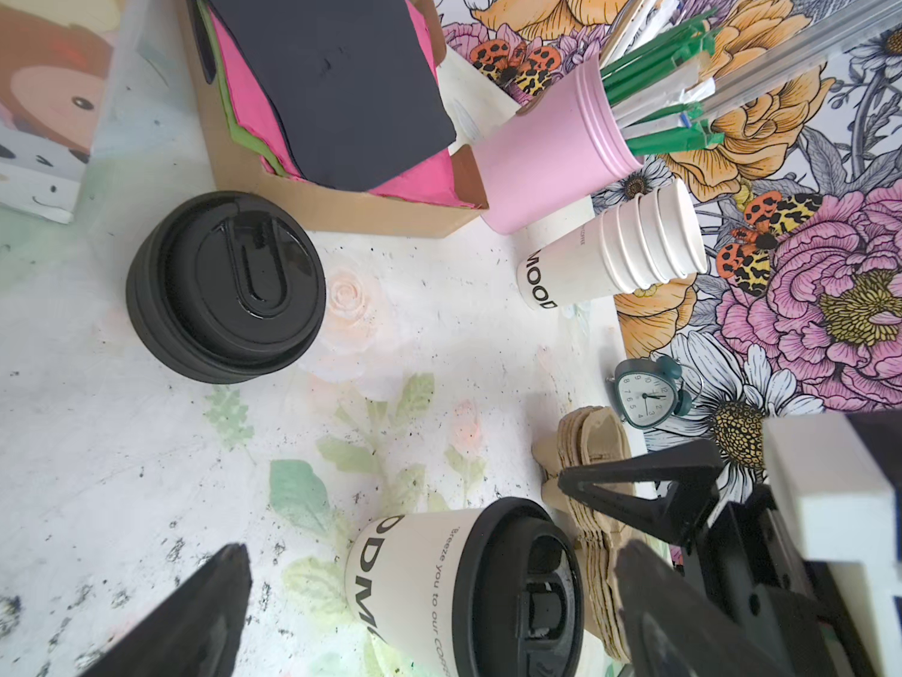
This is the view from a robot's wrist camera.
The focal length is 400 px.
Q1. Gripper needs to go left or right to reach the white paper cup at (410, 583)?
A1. left

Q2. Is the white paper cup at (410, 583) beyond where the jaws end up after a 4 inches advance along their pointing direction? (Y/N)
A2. N

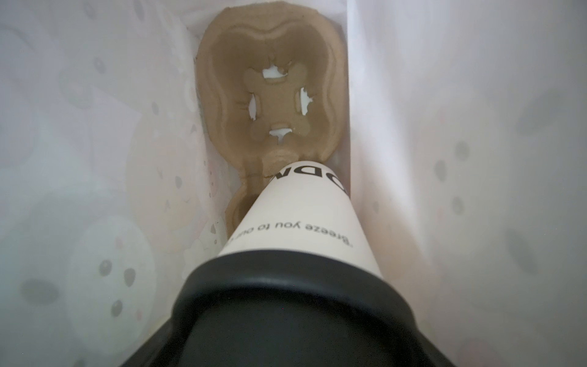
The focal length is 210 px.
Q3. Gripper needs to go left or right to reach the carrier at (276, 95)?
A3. left

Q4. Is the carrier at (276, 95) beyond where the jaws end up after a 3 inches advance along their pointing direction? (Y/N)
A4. Y

